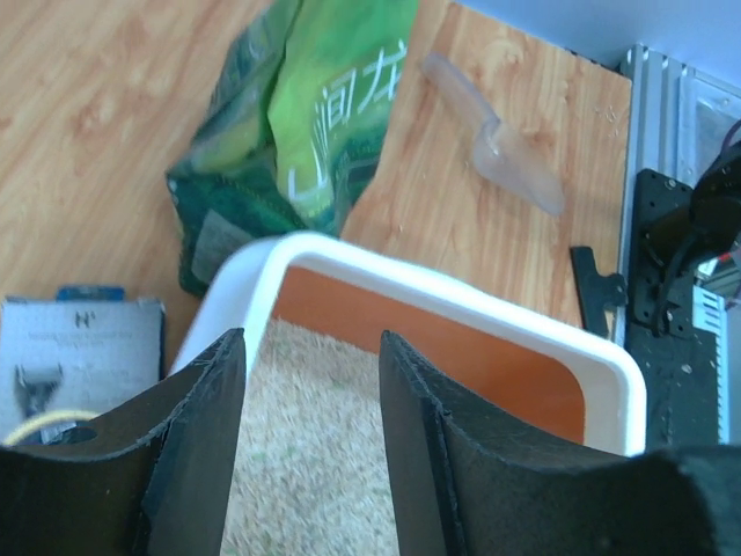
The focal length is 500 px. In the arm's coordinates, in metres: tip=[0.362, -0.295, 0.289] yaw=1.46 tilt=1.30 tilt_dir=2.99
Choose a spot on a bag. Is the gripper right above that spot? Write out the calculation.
Bag: pixel (308, 45)
Spot straight below the gripper: (261, 436)
Error right in the image ≈ 0.002 m
Error up in the image ≈ 0.161 m
Image right, in the arm's axes = (cos(yaw), sin(yaw)) = (cos(1.46), sin(1.46)) = (0.111, 0.994)
Image up, in the arm's axes = (-sin(yaw), cos(yaw)) = (-0.994, 0.111)
Move = error right · image right + error up · image up = 0.002 · (0.111, 0.994) + 0.161 · (-0.994, 0.111) = (-0.160, 0.020) m
Goal = tip + move = (0.362, -0.295) + (-0.160, 0.020) = (0.202, -0.275) m
Distance to move = √((-0.160)² + 0.020²) = 0.161 m
Lined up (within 0.02 m)? 0.161 ≥ 0.02, so no
